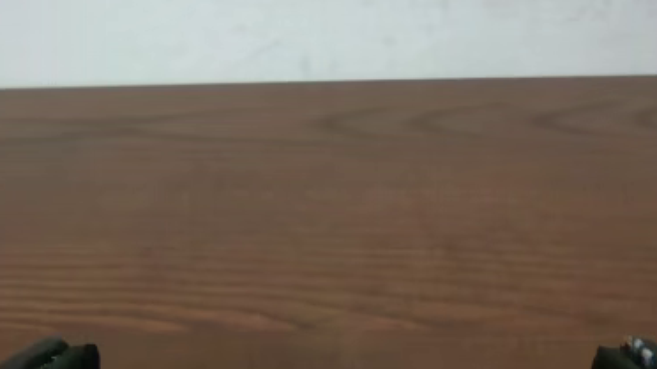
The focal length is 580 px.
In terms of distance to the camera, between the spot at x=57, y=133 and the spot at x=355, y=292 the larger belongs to the spot at x=57, y=133.
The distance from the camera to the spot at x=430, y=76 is sixty-one centimetres.
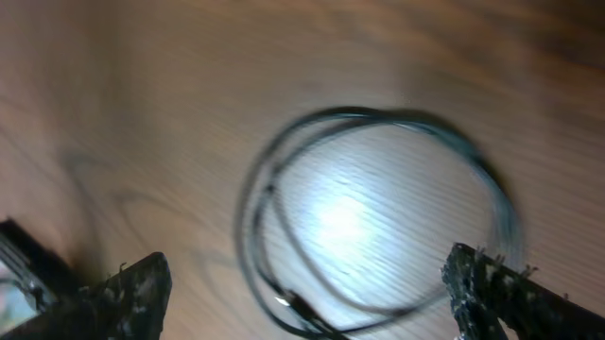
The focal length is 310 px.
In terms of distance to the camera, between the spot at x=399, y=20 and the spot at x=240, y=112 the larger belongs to the spot at x=240, y=112.
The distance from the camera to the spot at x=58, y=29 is twenty-nine centimetres.
